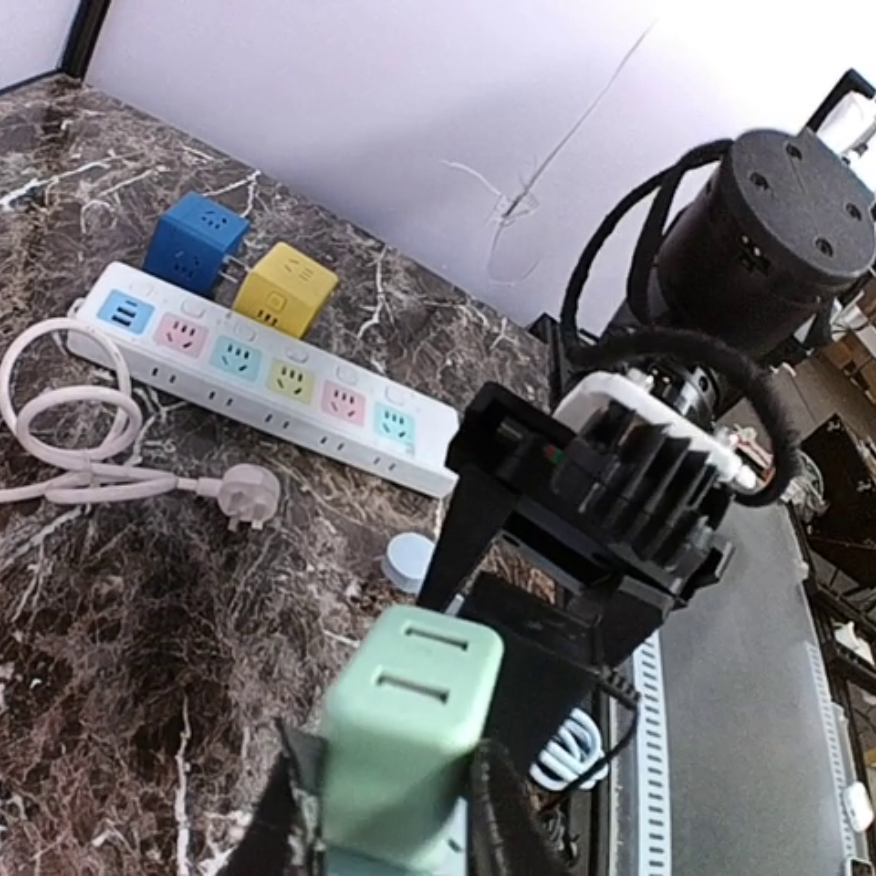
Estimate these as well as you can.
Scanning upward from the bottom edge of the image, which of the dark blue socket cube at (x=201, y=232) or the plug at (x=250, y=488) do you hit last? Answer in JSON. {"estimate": "the dark blue socket cube"}
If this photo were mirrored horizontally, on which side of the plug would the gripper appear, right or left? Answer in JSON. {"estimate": "left"}
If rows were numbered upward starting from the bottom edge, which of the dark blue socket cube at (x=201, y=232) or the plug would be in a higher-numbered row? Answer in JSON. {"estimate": "the dark blue socket cube"}
